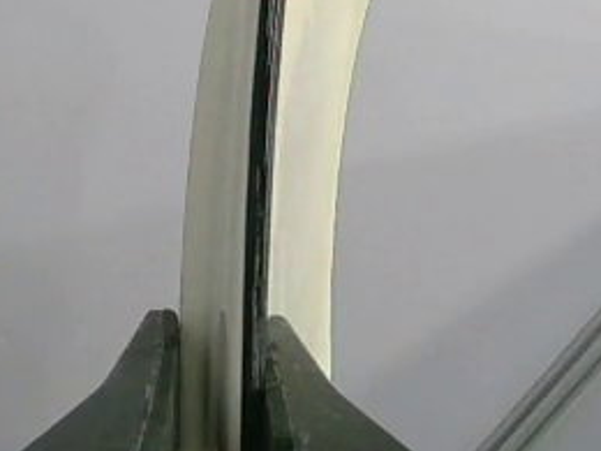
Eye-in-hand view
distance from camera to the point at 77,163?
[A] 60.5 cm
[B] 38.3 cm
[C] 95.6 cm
[A] 60.5 cm
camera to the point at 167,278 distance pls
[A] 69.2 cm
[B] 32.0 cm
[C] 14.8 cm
[A] 69.2 cm
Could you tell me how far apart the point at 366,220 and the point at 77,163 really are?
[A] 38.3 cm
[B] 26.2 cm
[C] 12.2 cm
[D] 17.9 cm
[B] 26.2 cm
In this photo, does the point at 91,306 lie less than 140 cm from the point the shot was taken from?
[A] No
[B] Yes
[B] Yes
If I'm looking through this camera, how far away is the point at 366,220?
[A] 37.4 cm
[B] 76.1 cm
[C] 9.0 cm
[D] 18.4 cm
[B] 76.1 cm
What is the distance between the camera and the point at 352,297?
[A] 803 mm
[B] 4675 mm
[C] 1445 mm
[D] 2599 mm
[A] 803 mm
